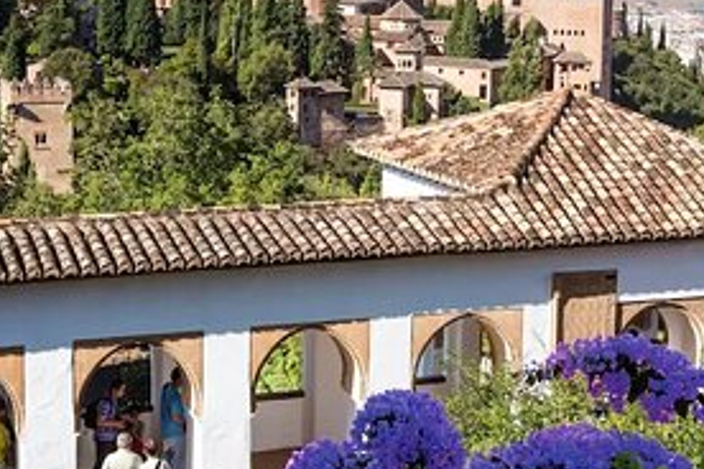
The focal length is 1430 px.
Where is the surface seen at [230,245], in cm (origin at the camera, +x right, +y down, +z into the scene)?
(-103, 10, 1216)

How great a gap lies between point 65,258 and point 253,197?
14449mm

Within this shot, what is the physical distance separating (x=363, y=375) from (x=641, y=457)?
29.0ft

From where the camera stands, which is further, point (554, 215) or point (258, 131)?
point (258, 131)

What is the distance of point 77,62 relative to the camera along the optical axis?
7268cm

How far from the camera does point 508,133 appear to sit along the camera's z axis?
49.4 feet

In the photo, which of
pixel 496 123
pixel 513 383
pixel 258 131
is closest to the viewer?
pixel 513 383

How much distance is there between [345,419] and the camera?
14.7 metres

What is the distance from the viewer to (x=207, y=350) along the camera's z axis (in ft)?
40.8

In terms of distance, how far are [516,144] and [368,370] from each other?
3025mm

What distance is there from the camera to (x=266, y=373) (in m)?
17.0

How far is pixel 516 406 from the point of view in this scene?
36.6ft

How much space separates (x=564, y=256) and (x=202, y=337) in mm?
3501

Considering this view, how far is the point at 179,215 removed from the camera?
12.5m

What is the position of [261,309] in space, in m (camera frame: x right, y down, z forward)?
(-0.79, 0.65, 12.54)

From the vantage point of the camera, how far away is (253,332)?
12.5 meters

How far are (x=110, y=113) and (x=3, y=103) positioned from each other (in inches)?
619

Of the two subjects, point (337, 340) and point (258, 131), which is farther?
point (258, 131)

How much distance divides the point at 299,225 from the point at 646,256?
3.48 m

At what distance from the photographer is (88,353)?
39.5 ft

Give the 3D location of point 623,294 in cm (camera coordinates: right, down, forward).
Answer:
(258, 56, 1388)

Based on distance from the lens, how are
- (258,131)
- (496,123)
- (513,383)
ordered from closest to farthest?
(513,383)
(496,123)
(258,131)
